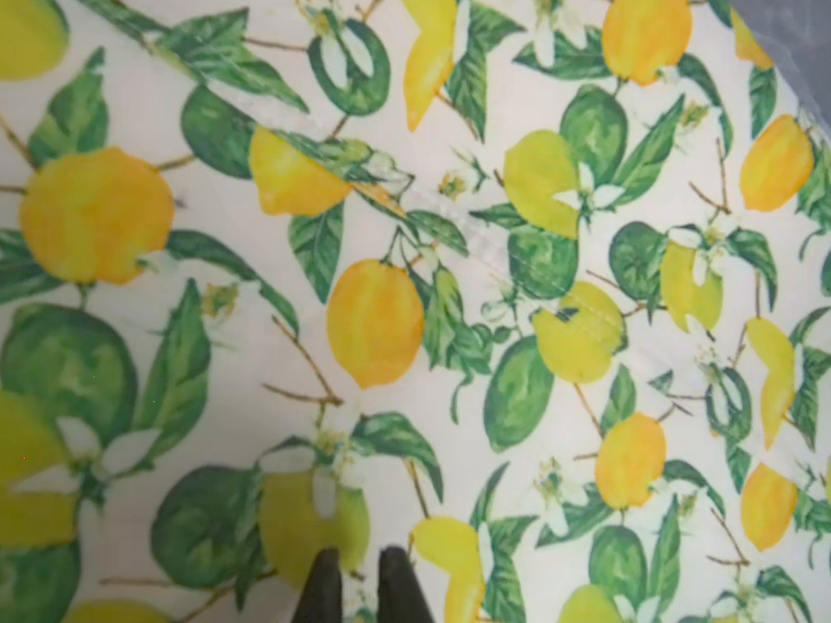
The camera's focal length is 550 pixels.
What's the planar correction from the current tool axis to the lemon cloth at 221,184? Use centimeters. Move 2.6 cm left and 5.4 cm up.
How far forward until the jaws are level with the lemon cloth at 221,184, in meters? The lemon cloth at 221,184 is 0.038 m ahead.
